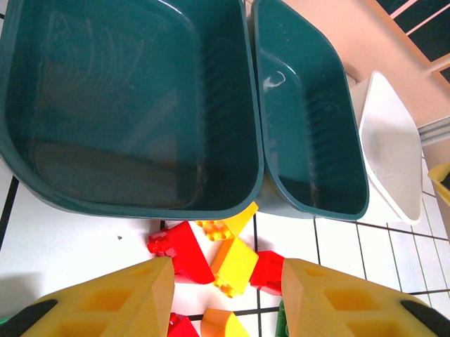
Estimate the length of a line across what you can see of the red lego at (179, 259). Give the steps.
True size: about 4.1 cm
Endpoints: (165, 229), (190, 282)
Apparent size = sqrt((190 - 165)^2 + (282 - 229)^2) = 59 px
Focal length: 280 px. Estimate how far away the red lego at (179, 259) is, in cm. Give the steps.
Distance = focal length * true size / apparent size = 280 * 4.1 / 59 = 19.5 cm
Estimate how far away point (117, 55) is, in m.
0.236
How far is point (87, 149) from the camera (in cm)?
19.9
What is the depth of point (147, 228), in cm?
21.1
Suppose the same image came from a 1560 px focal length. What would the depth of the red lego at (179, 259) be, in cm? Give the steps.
Distance = focal length * true size / apparent size = 1560 * 4.1 / 59 = 108.4 cm
